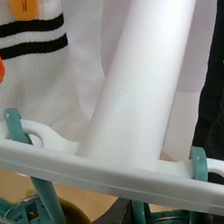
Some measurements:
**What distance separates pixel (145, 95) from the camera? A rough figure will do.**
~120 millimetres

**What distance separates pixel (84, 162) from the camera? A rough figure will do.**
~103 millimetres

**What distance separates pixel (18, 208) from the camera? A rough figure will do.**
~133 millimetres

**What distance separates pixel (179, 98) from the camera? A rough figure will do.**
~699 millimetres

